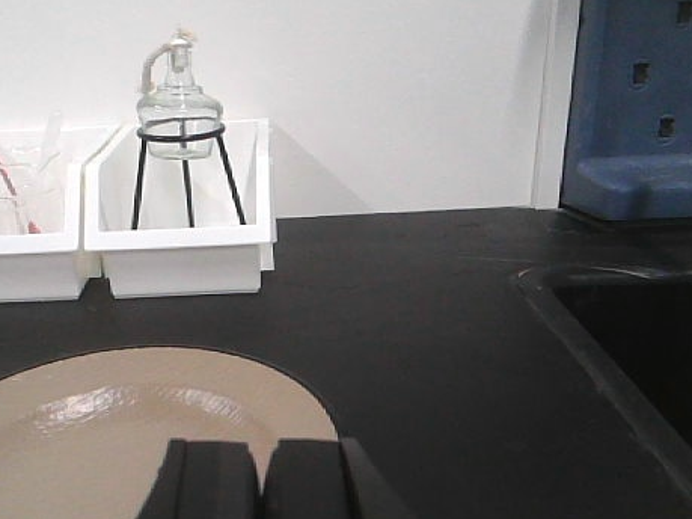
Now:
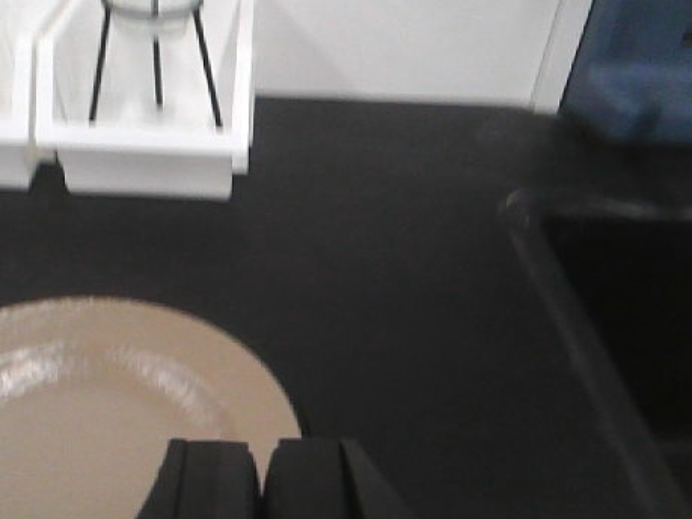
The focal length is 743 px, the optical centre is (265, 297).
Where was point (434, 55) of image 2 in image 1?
[435, 168]
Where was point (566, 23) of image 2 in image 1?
[549, 128]
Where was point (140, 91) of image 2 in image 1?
[176, 221]
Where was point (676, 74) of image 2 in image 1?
[660, 162]
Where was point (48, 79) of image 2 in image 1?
[96, 194]
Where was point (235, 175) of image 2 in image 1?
[263, 271]
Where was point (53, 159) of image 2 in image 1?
[100, 274]
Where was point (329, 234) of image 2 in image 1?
[354, 308]
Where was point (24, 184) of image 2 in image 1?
[75, 294]
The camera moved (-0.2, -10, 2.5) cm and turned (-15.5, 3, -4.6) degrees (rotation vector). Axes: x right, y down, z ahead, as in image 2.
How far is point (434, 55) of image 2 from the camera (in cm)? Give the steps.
Match in image 1: (435, 168)
Lens distortion: small
Without the rotation = (435, 168) rotated by (15.5, -3, 4.6) degrees = (426, -38)
Shift in y = -38 − 55 = -93 px
Pixels from centre = -38 − 297 = -335 px
Depth = (focal length × move down − pixels from centre × move ahead) ÷ shift = (743 × (-10) − (-335) × 2.5) ÷ (-93) = (-7430 − (-837.5)) ÷ (-93) = -6592.5 ÷ (-93) = 70.9 cm
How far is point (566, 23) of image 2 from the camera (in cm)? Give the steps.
Match in image 1: (549, 128)
Lens distortion: small
Without the rotation = (549, 128) rotated by (15.5, -3, 4.6) degrees = (553, -72)
Shift in y = -72 − 23 = -95 px
Pixels from centre = -72 − 297 = -369 px
Depth = (focal length × move down − pixels from centre × move ahead) ÷ shift = (743 × (-10) − (-369) × 2.5) ÷ (-95) = (-7430 − (-922.5)) ÷ (-95) = -6507.5 ÷ (-95) = 68.5 cm
